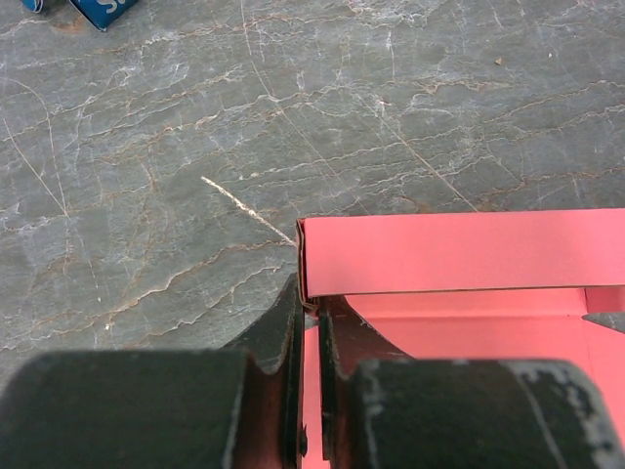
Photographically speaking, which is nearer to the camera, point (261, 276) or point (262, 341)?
point (262, 341)

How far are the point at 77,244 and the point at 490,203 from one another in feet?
0.691

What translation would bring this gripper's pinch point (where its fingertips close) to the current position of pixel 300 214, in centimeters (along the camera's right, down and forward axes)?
(-0.7, -3.0, 4.4)

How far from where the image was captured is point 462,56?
0.210 m

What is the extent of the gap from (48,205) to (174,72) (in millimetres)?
100

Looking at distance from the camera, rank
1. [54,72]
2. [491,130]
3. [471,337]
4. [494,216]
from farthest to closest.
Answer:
[54,72], [491,130], [471,337], [494,216]

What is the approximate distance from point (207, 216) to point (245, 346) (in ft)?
0.411

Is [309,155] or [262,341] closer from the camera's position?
[262,341]

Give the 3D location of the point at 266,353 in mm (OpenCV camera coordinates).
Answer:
(-11, 24, 77)

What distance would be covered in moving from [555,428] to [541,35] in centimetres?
24.4

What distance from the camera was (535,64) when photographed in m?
0.206

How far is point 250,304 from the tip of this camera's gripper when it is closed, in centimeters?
4.8

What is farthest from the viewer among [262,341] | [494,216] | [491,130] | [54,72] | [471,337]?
[54,72]

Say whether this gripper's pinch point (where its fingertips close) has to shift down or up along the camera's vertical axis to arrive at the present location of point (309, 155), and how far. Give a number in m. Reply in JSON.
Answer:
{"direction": "up", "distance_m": 0.061}

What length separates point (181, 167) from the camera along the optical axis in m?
0.203

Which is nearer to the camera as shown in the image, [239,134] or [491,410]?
[491,410]

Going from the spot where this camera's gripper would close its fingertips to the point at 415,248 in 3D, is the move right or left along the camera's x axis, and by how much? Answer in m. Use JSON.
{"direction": "right", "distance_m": 0.028}

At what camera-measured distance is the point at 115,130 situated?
0.693 feet

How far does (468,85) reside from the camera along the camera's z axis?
205mm

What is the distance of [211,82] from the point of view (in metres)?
0.215

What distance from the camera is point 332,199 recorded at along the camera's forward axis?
0.636 feet

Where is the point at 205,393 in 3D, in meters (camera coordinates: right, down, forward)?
(-0.012, 0.017, 0.041)

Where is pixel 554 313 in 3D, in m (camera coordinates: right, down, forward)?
(0.109, 0.036, 0.175)

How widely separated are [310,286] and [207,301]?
0.098 m

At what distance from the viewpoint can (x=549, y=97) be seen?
0.659 feet

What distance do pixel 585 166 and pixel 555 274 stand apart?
4.94 inches

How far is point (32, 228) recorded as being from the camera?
0.200 m
